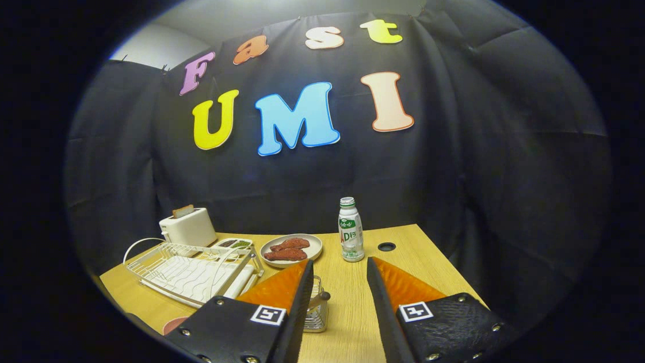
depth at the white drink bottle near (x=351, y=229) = 43.5 cm
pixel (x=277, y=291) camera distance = 9.3 cm
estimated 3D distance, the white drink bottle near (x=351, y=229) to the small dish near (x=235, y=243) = 47.1 cm
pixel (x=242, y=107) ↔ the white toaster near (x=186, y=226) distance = 60.4 cm
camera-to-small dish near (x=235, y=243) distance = 63.1 cm
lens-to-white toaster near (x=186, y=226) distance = 53.4 cm
